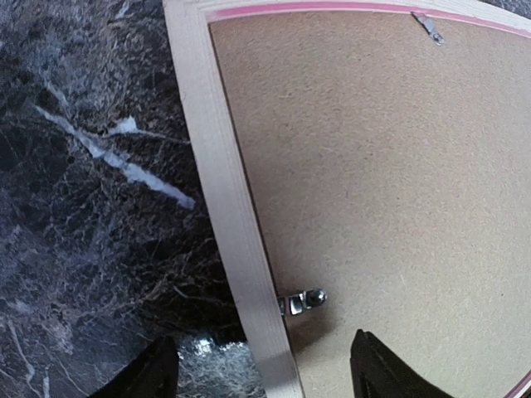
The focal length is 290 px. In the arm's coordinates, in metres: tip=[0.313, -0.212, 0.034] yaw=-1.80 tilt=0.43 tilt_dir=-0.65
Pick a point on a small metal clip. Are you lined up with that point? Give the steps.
Small metal clip: pixel (294, 304)
Spot straight below the gripper: (258, 333)
Gap right in the picture ≈ 0.015 m
Gap up in the picture ≈ 0.011 m
Picture right, in the arm's axes = (cos(yaw), sin(yaw)) = (cos(-1.80), sin(-1.80)) = (-0.227, -0.974)
Picture up, in the arm's axes = (-sin(yaw), cos(yaw)) = (0.974, -0.227)
Move = gap right · picture right + gap up · picture up = 0.015 · (-0.227, -0.974) + 0.011 · (0.974, -0.227) = (0.007, -0.017) m
Goal = tip + move = (0.313, -0.212) + (0.007, -0.017) = (0.320, -0.229) m
Distance to move = √(0.007² + (-0.017)²) = 0.018 m
Lined up (within 0.02 m)? 0.018 < 0.02, so yes
